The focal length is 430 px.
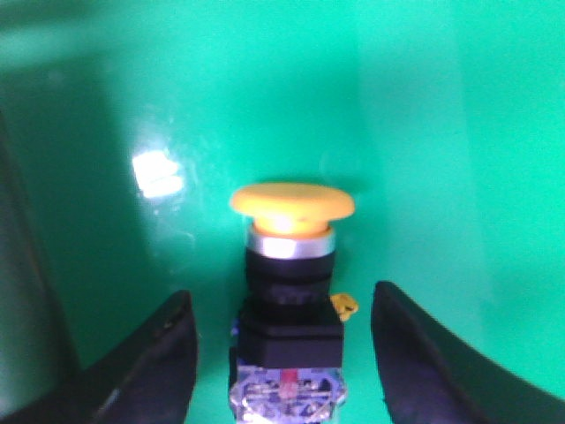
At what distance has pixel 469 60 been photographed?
0.155 metres

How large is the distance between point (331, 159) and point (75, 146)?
0.277ft

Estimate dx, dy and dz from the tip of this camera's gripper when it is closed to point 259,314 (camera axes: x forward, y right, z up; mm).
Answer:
(13, -9, -2)

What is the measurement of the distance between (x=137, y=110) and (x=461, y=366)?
11.7 centimetres

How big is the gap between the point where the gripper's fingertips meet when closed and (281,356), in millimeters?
17

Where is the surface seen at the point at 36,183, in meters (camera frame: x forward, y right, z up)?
(0.139, -0.077, 0.006)

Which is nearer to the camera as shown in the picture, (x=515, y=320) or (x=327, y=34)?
(x=327, y=34)

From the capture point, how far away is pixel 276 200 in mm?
123

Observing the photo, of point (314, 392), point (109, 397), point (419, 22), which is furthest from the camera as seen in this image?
point (419, 22)

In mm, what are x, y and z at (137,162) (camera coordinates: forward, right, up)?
(143, -47, 13)

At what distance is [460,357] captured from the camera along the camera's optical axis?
0.079 metres

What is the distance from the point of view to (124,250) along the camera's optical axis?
146 millimetres

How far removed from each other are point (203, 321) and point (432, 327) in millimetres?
87

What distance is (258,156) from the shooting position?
0.149 m

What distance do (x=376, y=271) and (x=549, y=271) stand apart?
69mm

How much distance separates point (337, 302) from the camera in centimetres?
14.8

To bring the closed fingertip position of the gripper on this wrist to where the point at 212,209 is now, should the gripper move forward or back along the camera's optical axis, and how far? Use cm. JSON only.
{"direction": "forward", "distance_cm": 3.2}

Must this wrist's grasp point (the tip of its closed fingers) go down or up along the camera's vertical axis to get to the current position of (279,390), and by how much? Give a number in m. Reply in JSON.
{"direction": "down", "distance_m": 0.024}

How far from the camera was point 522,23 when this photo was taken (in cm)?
15.5

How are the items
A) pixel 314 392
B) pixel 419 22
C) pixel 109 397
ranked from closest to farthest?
pixel 109 397 < pixel 314 392 < pixel 419 22

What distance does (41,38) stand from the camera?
0.441ft

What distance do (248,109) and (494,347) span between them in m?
0.130

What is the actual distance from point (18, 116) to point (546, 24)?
181 mm

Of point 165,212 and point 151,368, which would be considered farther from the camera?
point 165,212

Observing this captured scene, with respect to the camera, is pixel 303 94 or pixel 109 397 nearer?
pixel 109 397

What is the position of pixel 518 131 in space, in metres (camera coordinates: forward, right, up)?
(0.160, 0.087, 0.026)

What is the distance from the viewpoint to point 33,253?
0.100 m
